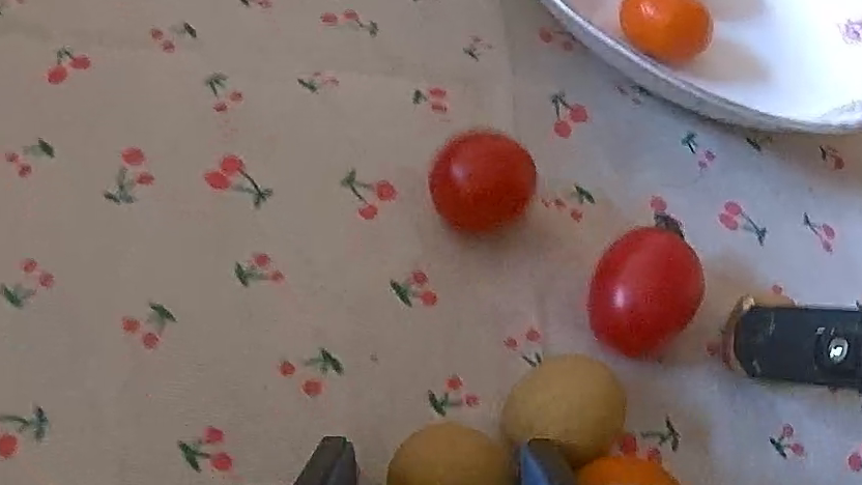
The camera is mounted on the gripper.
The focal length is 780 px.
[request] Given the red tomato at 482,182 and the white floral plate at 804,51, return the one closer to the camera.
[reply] Closer: the red tomato
